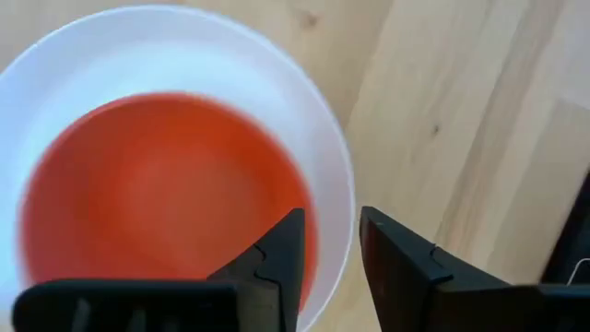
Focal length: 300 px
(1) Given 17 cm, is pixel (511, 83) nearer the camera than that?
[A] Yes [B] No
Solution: [B] No
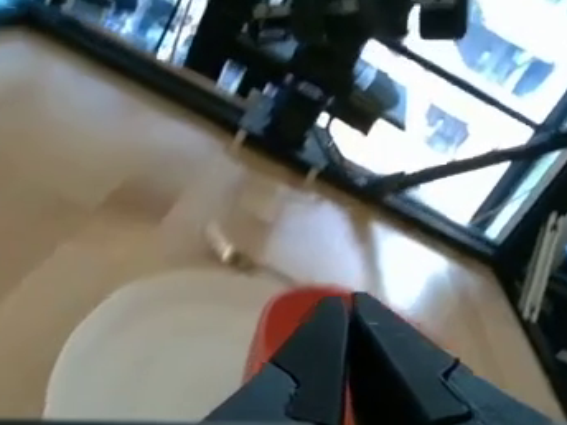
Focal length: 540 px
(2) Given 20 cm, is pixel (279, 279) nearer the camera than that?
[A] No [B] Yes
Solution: [A] No
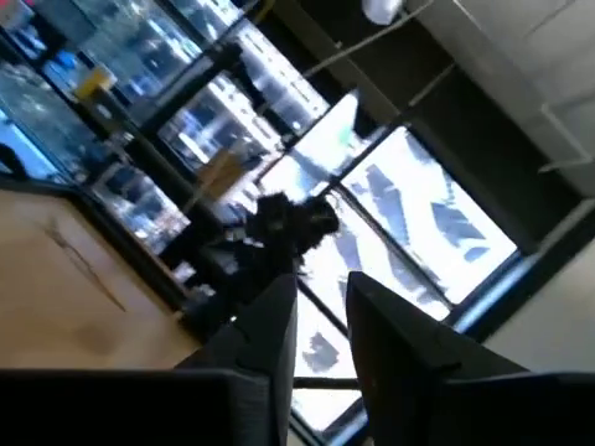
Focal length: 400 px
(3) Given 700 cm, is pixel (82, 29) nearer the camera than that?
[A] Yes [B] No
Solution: [A] Yes
